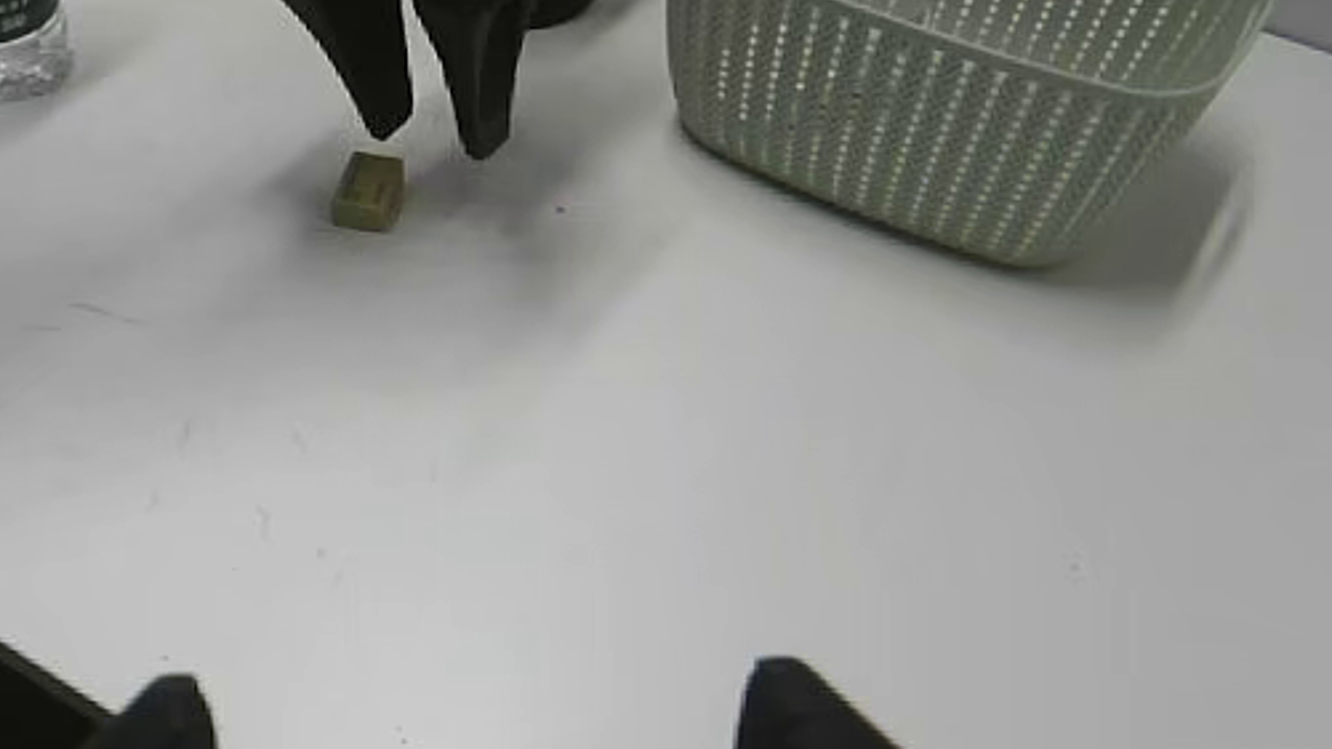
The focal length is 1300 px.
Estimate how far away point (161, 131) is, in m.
0.543
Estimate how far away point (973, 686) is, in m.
0.387
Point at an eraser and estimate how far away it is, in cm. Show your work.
Location: (374, 190)
Edges: (334, 190), (403, 190)
Span in the image = 403 − 334 = 69 px
Actual span ≈ 2.7 cm
Depth = focal length × actual span / span in the image = 1300 × 2.7 / 69 = 50.9 cm
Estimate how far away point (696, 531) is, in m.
0.421
